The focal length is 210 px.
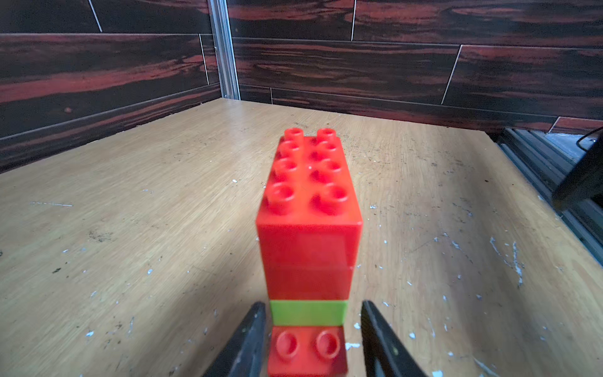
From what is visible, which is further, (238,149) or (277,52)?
(277,52)

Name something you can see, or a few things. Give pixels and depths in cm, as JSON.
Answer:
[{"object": "lime green brick", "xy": [308, 313], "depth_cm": 8.3}, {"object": "red base brick", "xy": [306, 352], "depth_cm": 8.3}]

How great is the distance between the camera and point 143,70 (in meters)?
0.422

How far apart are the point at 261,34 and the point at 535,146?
0.649 m

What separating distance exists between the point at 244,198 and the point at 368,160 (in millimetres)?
204

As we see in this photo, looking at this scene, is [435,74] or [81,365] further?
[435,74]

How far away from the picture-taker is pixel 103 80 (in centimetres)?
36.6

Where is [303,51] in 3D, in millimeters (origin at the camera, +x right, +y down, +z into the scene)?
(-13, -330, 537)

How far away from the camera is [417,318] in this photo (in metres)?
0.153

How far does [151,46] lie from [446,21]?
0.595m

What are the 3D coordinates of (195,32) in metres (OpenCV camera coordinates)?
(-0.273, -0.357, 0.511)

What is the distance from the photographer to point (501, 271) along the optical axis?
18.8 centimetres

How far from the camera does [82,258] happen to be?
18.3 centimetres

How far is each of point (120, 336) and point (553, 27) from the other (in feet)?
2.341

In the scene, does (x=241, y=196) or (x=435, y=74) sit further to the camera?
(x=435, y=74)

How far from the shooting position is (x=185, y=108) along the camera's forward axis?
1.735 feet

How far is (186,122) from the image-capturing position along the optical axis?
45.7 cm

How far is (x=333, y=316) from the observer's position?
0.277 feet
